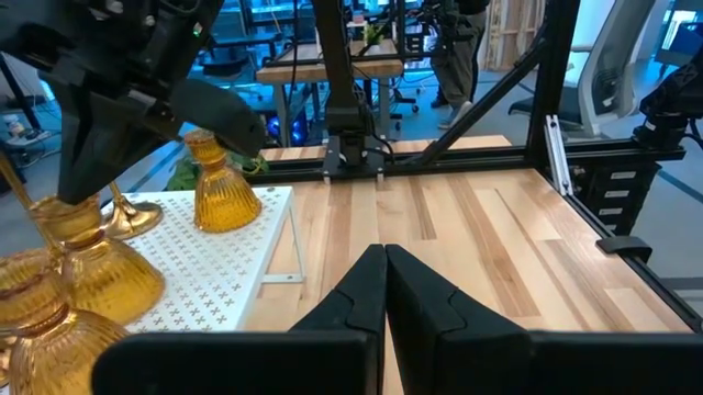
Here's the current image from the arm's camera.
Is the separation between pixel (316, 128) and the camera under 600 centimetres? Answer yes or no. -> Yes.
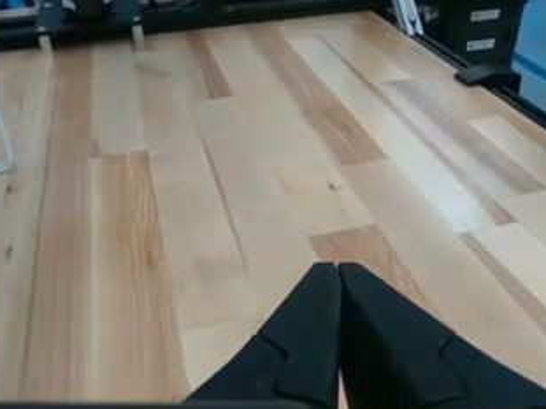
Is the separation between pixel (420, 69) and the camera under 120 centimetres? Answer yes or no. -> Yes.
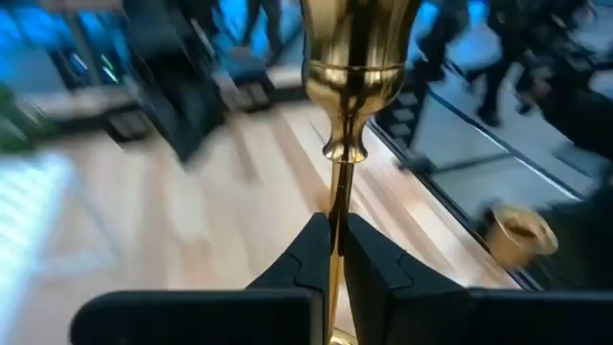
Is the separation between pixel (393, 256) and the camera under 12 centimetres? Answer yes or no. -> Yes.
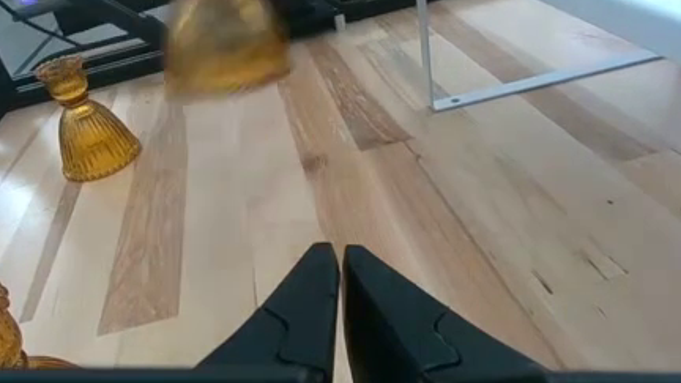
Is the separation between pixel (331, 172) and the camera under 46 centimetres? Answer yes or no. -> Yes.
